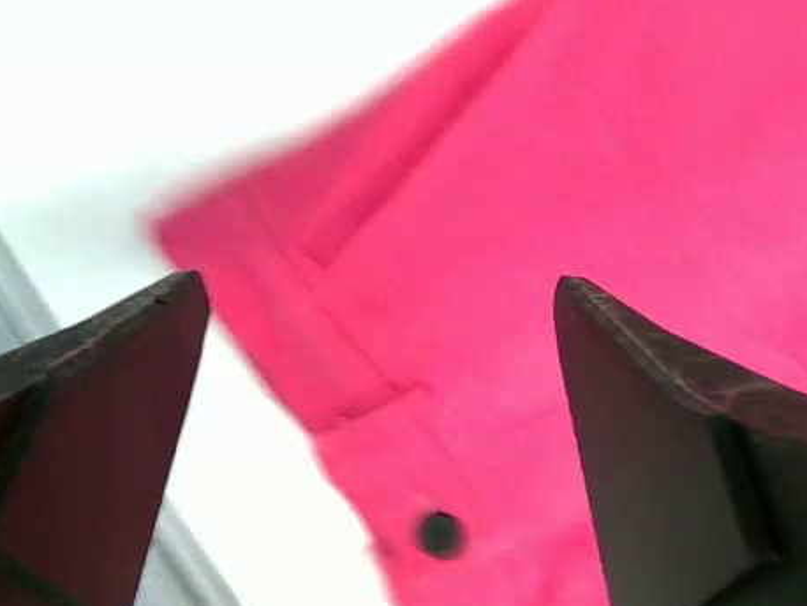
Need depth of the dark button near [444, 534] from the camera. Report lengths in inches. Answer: 12.1 in.
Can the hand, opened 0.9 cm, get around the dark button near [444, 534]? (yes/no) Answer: No.
